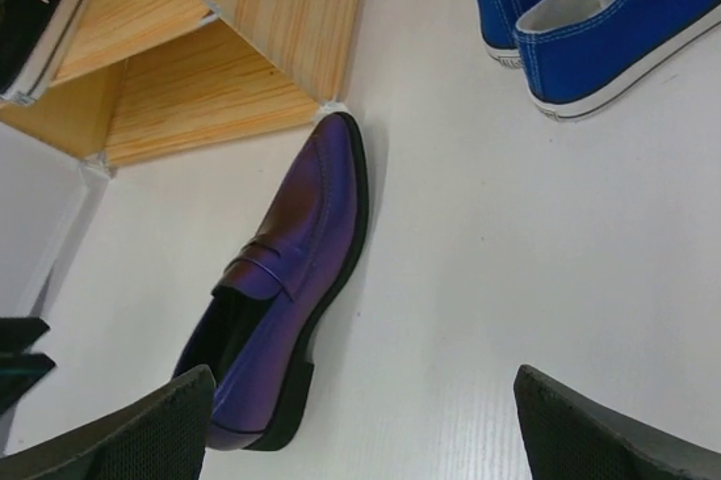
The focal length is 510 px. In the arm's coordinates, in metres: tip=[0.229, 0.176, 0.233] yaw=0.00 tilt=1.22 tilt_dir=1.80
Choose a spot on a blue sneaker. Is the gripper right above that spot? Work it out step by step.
Blue sneaker: pixel (587, 42)
Where the gripper would land: (547, 422)
Offset right in the image ≈ 0.063 m
Offset up in the image ≈ 0.232 m
Image right, in the arm's axes = (cos(yaw), sin(yaw)) = (cos(0.00), sin(0.00)) = (1.000, 0.000)
Image up, in the arm's axes = (-sin(yaw), cos(yaw)) = (0.000, 1.000)
Move = offset right × image right + offset up × image up = 0.063 × (1.000, 0.000) + 0.232 × (0.000, 1.000) = (0.063, 0.232) m
New position = tip + move = (0.229, 0.176) + (0.063, 0.232) = (0.292, 0.408) m
Length of the move = √(0.063² + 0.232²) = 0.240 m
Lined up (within 0.02 m)? 0.240 ≥ 0.02, so no
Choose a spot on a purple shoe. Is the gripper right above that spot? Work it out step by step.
Purple shoe: pixel (272, 294)
Where the gripper would land: (547, 422)
Offset right in the image ≈ -0.172 m
Offset up in the image ≈ 0.097 m
Image right, in the arm's axes = (cos(yaw), sin(yaw)) = (cos(0.00), sin(0.00)) = (1.000, 0.000)
Image up, in the arm's axes = (-sin(yaw), cos(yaw)) = (0.000, 1.000)
Move = offset right × image right + offset up × image up = -0.172 × (1.000, 0.000) + 0.097 × (0.000, 1.000) = (-0.172, 0.097) m
New position = tip + move = (0.229, 0.176) + (-0.172, 0.097) = (0.057, 0.273) m
Length of the move = √((-0.172)² + 0.097²) = 0.197 m
Lined up (within 0.02 m)? 0.197 ≥ 0.02, so no
